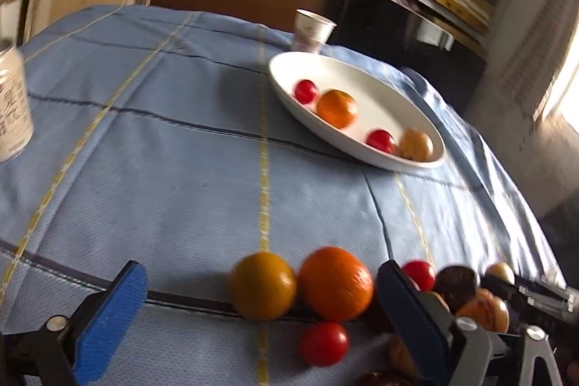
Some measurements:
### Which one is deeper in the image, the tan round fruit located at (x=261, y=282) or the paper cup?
paper cup

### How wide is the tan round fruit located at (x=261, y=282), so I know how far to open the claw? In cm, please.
3.5

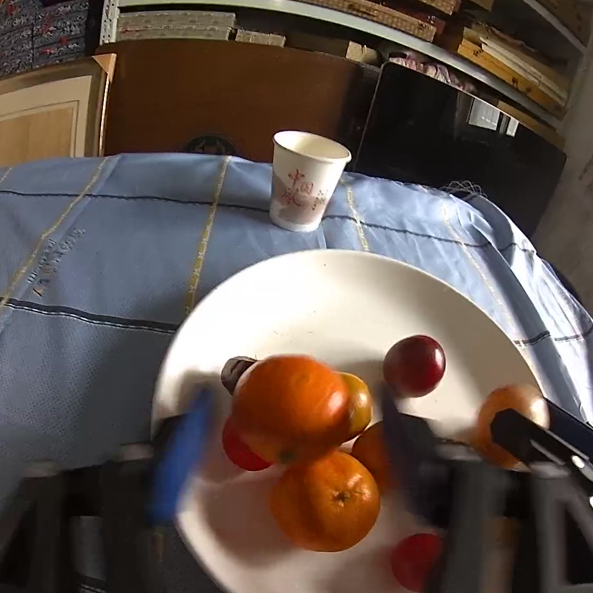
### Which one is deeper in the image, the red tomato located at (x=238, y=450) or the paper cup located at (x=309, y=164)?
paper cup

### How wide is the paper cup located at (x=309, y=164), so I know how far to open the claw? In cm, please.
5.9

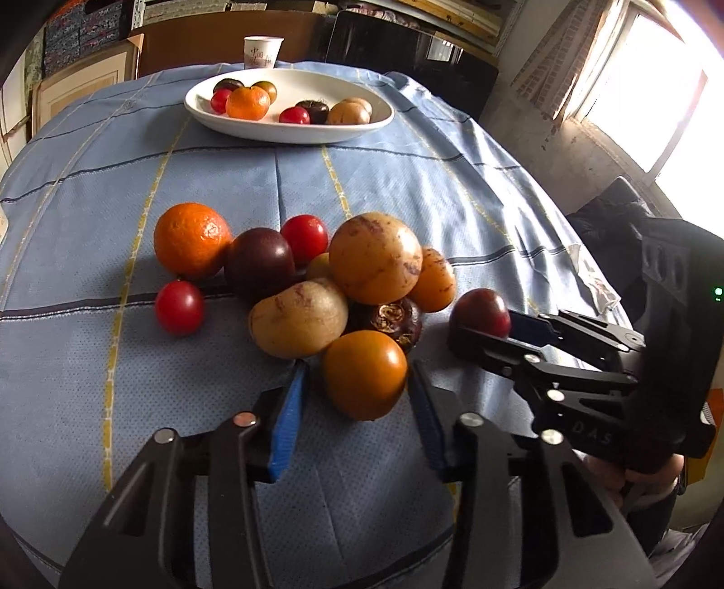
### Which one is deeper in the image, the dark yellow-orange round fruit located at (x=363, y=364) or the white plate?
white plate

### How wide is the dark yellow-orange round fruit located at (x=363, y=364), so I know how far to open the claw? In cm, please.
3.4

